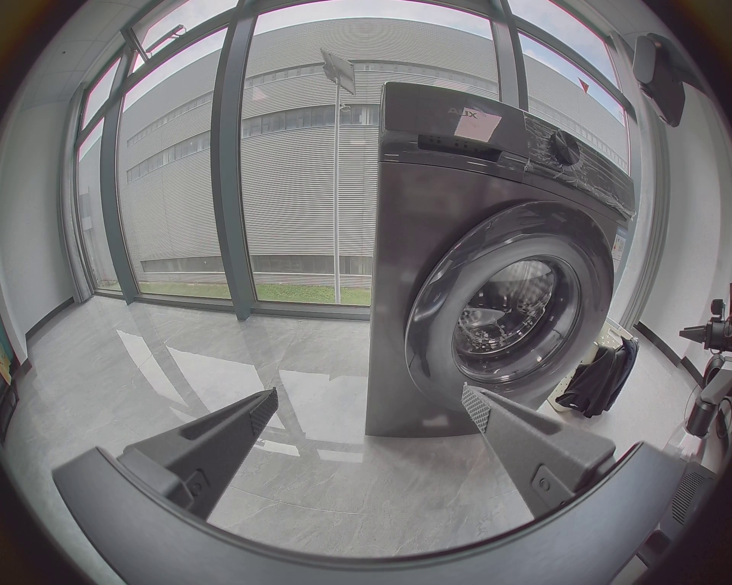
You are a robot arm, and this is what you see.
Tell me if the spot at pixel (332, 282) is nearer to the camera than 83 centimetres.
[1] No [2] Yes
1

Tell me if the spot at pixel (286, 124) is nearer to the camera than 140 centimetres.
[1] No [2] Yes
2

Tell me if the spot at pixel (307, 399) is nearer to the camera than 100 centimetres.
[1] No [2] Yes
2

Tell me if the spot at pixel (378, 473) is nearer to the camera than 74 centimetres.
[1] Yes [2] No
1

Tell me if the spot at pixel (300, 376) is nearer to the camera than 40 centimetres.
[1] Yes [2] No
2

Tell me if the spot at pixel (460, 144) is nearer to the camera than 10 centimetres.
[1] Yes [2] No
2

